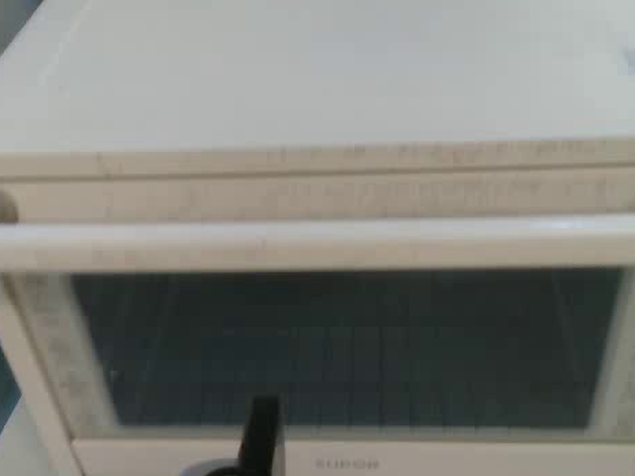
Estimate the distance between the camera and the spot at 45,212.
18.0 inches
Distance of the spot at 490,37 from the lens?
20.0 inches
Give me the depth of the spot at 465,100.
17.8 inches
